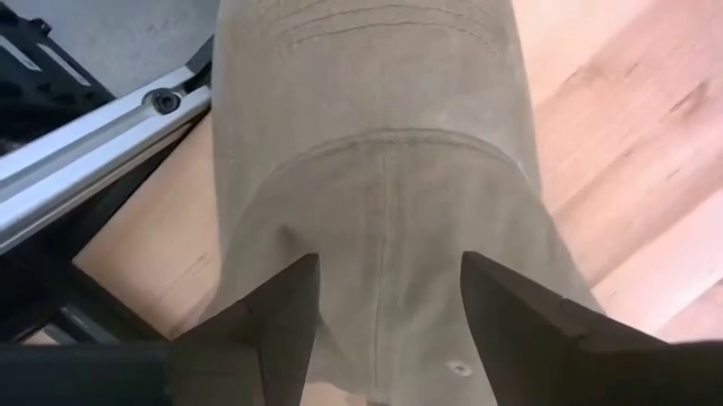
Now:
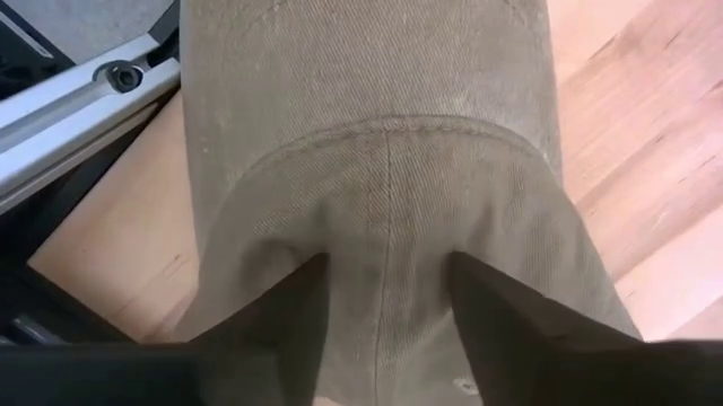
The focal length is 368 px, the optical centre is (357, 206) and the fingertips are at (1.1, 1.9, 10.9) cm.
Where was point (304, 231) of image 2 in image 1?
[314, 225]
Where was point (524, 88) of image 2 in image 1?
[498, 107]
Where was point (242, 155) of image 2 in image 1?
[263, 164]
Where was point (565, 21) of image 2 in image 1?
[536, 54]
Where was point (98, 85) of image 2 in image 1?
[145, 108]
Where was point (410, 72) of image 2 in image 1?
[401, 94]
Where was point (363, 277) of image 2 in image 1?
[363, 265]
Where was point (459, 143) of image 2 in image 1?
[443, 152]
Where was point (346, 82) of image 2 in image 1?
[349, 103]
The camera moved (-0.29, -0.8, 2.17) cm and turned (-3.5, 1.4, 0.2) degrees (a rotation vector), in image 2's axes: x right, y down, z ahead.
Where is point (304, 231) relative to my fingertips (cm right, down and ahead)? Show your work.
Match in image 1: (314, 225)
Lens distortion: small
Without the rotation = (314, 225) rotated by (3.5, -1.4, -0.2) degrees = (305, 203)
Shift in y = 203 - 231 = -28 px
Pixels from centre = 203 - 206 = -3 px
Depth = (focal length * move down - pixels from centre * move ahead) / shift = (368 * (-0.8) - (-3) * 2.17) / (-28) = (-294.4 - (-6.51)) / (-28) = -287.89 / (-28) = 10.3 cm
Right of the camera = (x - centre x) * depth / focal length = (304 - 357) * 10.3 / 368 = -1.5 cm
Down from the camera = (y - centre y) * depth / focal length = (231 - 206) * 10.3 / 368 = 0.7 cm
Offset = (right, down, depth) - fingertips = (-1.5, 0.7, 10.3) - (1.1, 1.9, 10.9) = (-2.6, -1.2, -0.6) cm
Between the fingers? maybe
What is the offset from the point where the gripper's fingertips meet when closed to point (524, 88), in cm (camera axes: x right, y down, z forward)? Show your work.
Match in image 1: (498, 107)
Lens distortion: small
Without the rotation = (498, 107) rotated by (3.5, -1.4, -0.2) degrees = (490, 83)
Shift in x = 490 - 524 = -34 px
Pixels from centre = 490 - 357 = 133 px
Depth = (focal length * move right - pixels from centre * move ahead) / shift = (368 * (-0.29) - 133 * 2.17) / (-34) = (-106.72 - 288.61) / (-34) = -395.33 / (-34) = 11.6 cm
Right of the camera = (x - centre x) * depth / focal length = (524 - 357) * 11.6 / 368 = 5.3 cm
Down from the camera = (y - centre y) * depth / focal length = (88 - 206) * 11.6 / 368 = -3.7 cm
Offset = (right, down, depth) - fingertips = (5.3, -3.7, 11.6) - (1.1, 1.9, 10.9) = (4.2, -5.6, 0.7) cm
Between the fingers? no
